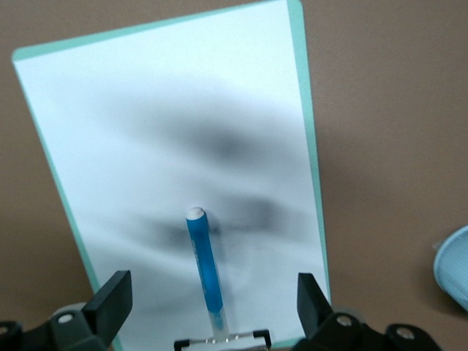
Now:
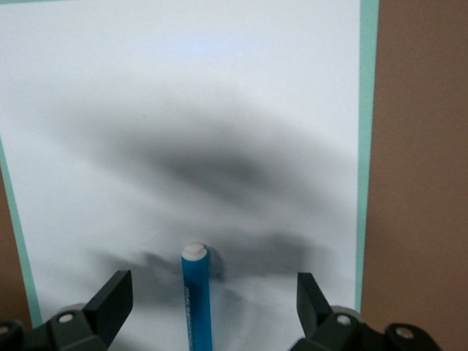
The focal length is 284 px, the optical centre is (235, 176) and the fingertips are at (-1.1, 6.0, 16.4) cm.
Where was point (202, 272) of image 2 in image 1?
[203, 228]
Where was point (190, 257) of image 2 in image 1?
[192, 217]
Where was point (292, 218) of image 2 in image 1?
[266, 182]
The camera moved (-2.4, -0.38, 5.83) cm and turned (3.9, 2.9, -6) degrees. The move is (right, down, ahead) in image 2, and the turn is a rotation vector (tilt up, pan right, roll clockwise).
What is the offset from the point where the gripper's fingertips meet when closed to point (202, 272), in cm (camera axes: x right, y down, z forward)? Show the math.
Same point in image 1: (203, 228)
Lens distortion: small
With the camera's turn undone = (203, 228) rotated by (-3.9, -2.9, 6) degrees = (181, 244)
Shift in y = 244 - 272 = -28 px
Pixels from centre = 244 - 176 = 68 px
Depth = (focal length · move down - pixels from centre · move ahead) / shift = (284 · (-0.38) - 68 · 5.83) / (-28) = (-107.92 - 396.44) / (-28) = -504.36 / (-28) = 18.0 cm
Right of the camera = (x - centre x) · depth / focal length = (202 - 235) · 18.0 / 284 = -2.1 cm
Down from the camera = (y - centre y) · depth / focal length = (272 - 176) · 18.0 / 284 = 6.1 cm
From the fingertips = (right, down, depth) - fingertips = (-2.1, 6.1, 18.0) - (-1.1, 6.0, 16.4) = (-1.0, 0.1, 1.6) cm
Would closing now pinch that exact spot? no
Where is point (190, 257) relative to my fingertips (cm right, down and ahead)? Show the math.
Same point in image 1: (192, 217)
Lens distortion: small
With the camera's turn undone = (192, 217) rotated by (-3.9, -2.9, 6) degrees = (171, 232)
Shift in y = 232 - 257 = -25 px
Pixels from centre = 232 - 176 = 56 px
Depth = (focal length · move down - pixels from centre · move ahead) / shift = (284 · (-0.38) - 56 · 5.83) / (-25) = (-107.92 - 326.48) / (-25) = -434.4 / (-25) = 17.4 cm
Right of the camera = (x - centre x) · depth / focal length = (190 - 235) · 17.4 / 284 = -2.8 cm
Down from the camera = (y - centre y) · depth / focal length = (257 - 176) · 17.4 / 284 = 5.0 cm
From the fingertips = (right, down, depth) - fingertips = (-2.8, 5.0, 17.4) - (-1.1, 6.0, 16.4) = (-1.7, -1.0, 1.0) cm
Would closing now pinch that exact spot? maybe
